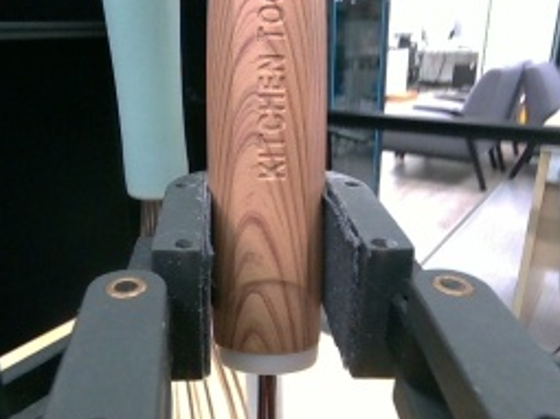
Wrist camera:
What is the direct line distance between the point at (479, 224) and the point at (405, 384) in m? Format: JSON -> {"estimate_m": 2.77}
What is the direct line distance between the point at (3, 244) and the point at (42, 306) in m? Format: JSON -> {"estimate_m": 0.22}
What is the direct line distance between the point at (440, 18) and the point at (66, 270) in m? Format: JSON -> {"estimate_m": 4.01}
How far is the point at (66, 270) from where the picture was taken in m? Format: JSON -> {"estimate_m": 1.26}
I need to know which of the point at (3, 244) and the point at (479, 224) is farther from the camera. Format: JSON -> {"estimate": "point at (479, 224)"}
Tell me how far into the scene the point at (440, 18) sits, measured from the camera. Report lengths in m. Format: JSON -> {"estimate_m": 4.24}
